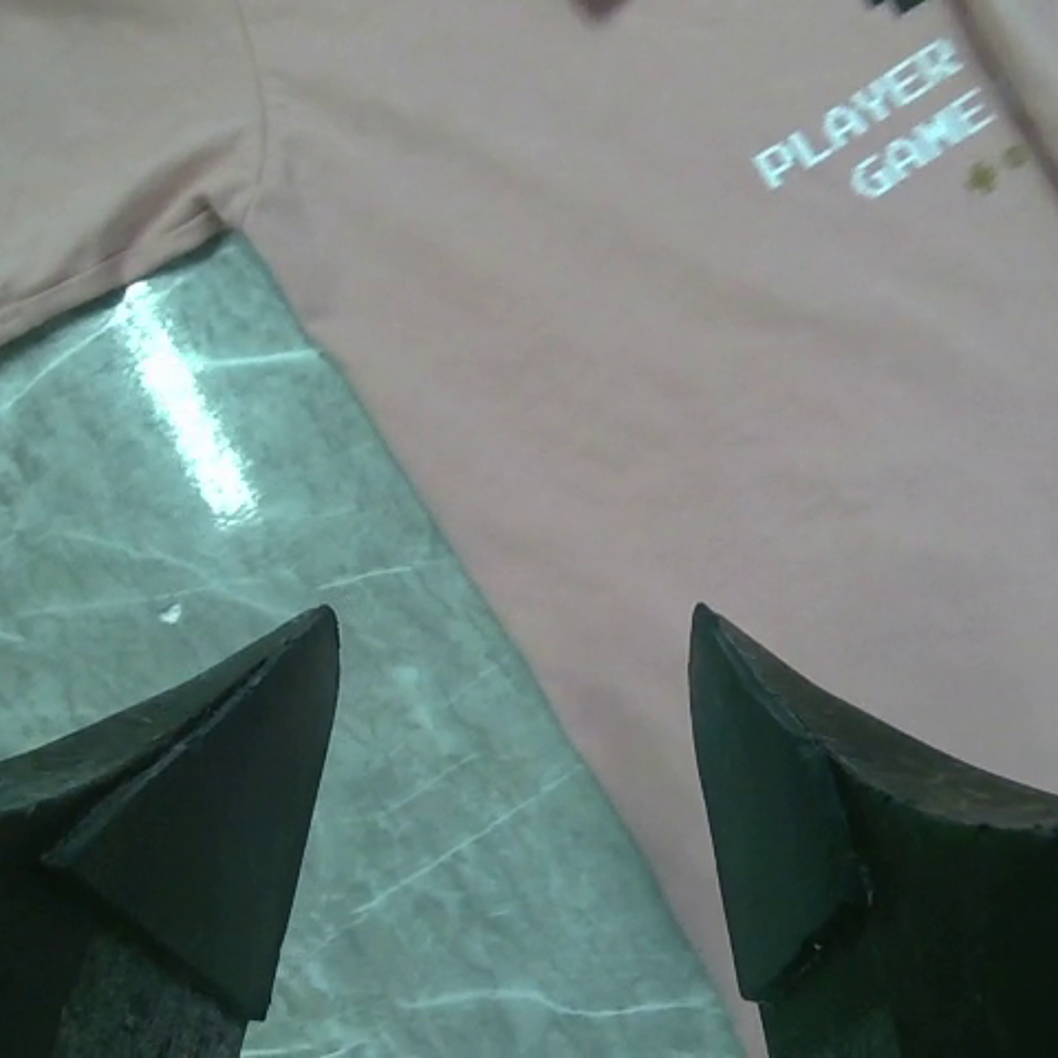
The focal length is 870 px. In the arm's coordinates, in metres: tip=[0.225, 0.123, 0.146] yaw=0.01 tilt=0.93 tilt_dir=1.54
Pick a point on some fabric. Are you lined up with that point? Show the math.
Fabric: pixel (710, 298)
Going straight down, the gripper lands at: (507, 603)
Gap right in the picture ≈ 0.067 m
Gap up in the picture ≈ 0.101 m
Picture right, in the arm's axes = (cos(yaw), sin(yaw)) = (cos(0.01), sin(0.01)) = (1.000, 0.010)
Picture up, in the arm's axes = (-sin(yaw), cos(yaw)) = (-0.010, 1.000)
Move = gap right × picture right + gap up × picture up = 0.067 × (1.000, 0.010) + 0.101 × (-0.010, 1.000) = (0.066, 0.102) m
Target = tip + move = (0.225, 0.123) + (0.066, 0.102) = (0.291, 0.225) m
Distance to move = √(0.066² + 0.102²) = 0.121 m
Lined up (within 0.02 m)? 0.121 ≥ 0.02, so no
